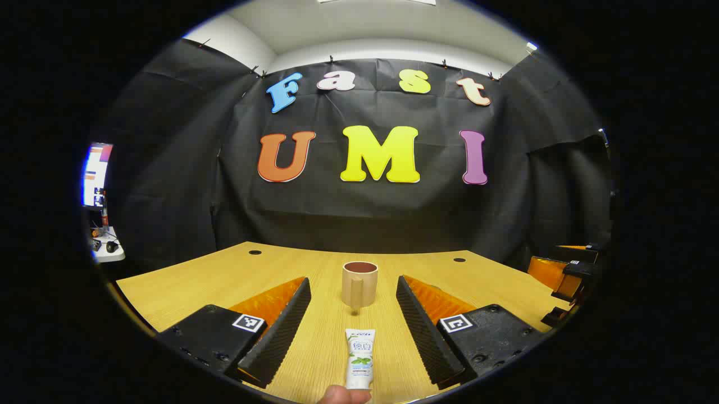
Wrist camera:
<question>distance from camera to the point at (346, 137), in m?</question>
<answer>0.743</answer>
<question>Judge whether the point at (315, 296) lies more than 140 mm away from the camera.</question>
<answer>Yes.</answer>
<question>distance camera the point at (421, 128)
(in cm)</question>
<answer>71.8</answer>
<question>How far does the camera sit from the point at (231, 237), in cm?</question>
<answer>72.6</answer>
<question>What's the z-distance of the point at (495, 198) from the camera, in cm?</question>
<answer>63.8</answer>
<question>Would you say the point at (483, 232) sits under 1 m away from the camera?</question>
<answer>Yes.</answer>
